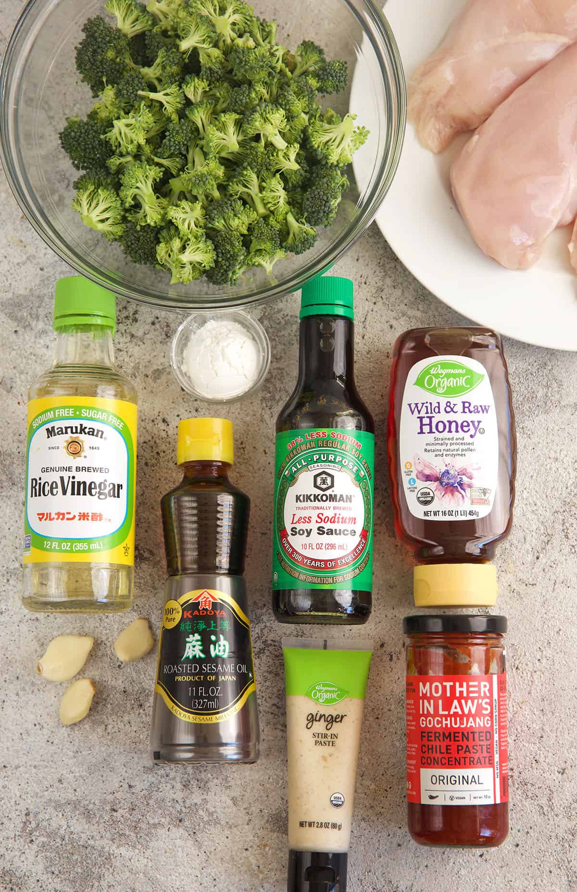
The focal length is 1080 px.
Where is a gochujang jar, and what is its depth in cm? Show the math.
Pixel: (457, 731)
Edges: (453, 616), (458, 845)
Apparent span = √((458 - 453)² + (845 - 616)²) = 229 px
True span ≈ 12.4 cm
Distance = focal length · true span / apparent span = 1080 · 12.4 / 229 = 58.5 cm
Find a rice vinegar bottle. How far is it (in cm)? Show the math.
Pixel: (81, 463)
Edges: (76, 610), (84, 278)
Apparent span = √((84 - 76)² + (610 - 278)²) = 332 px
True span ≈ 18.8 cm
Distance = focal length · true span / apparent span = 1080 · 18.8 / 332 = 61.2 cm
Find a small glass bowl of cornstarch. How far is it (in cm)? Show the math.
Pixel: (220, 355)
Edges: (170, 358), (269, 352)
Apparent span = √((269 - 170)² + (358 - 352)²) = 99 px
True span ≈ 6.0 cm
Distance = focal length · true span / apparent span = 1080 · 6.0 / 99 = 65.5 cm
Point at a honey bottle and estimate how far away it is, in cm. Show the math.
Pixel: (452, 460)
Edges: (447, 329), (455, 605)
Apparent span = √((455 - 447)² + (605 - 329)²) = 276 px
True span ≈ 15.7 cm
Distance = focal length · true span / apparent span = 1080 · 15.7 / 276 = 61.4 cm
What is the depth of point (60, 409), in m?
0.610
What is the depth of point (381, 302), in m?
0.681
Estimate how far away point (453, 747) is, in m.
0.583
